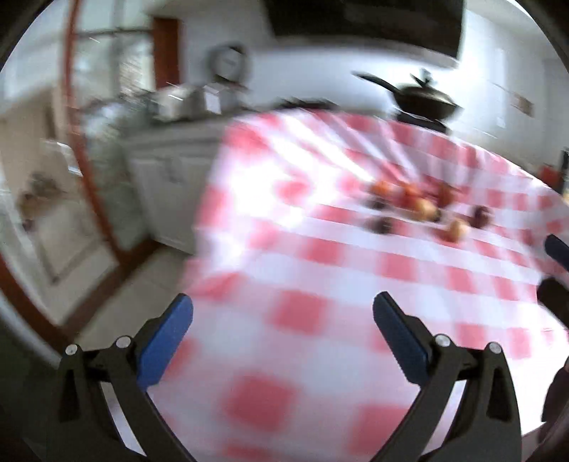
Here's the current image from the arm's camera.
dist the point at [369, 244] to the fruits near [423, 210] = 151mm
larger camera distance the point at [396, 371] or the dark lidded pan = the dark lidded pan
